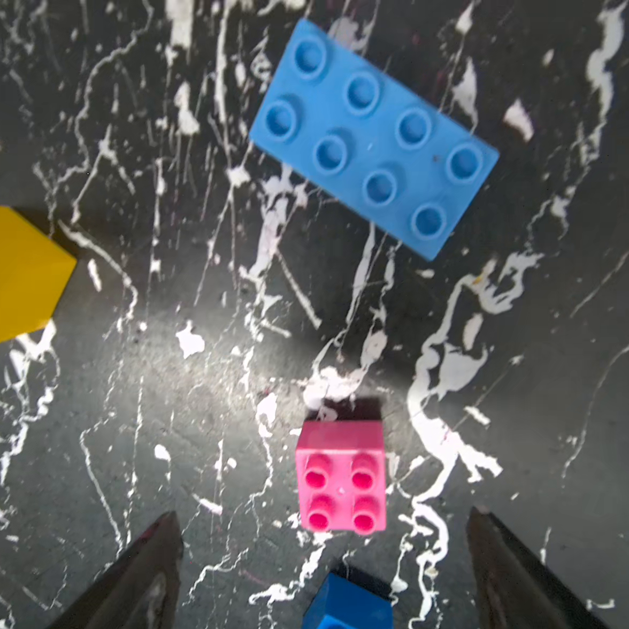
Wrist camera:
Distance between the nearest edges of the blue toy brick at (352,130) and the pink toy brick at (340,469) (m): 0.060
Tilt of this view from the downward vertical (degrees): 16
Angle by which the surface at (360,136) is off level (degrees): 1
